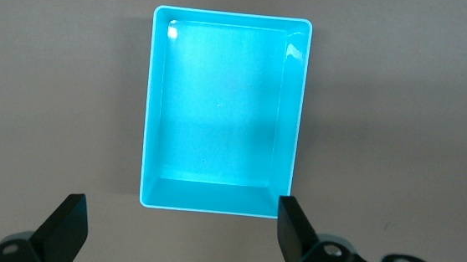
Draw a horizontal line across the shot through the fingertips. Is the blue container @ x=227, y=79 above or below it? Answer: above
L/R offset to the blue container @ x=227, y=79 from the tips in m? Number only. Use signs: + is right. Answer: +0.055
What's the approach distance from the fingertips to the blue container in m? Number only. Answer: 0.441
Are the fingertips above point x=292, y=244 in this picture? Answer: yes
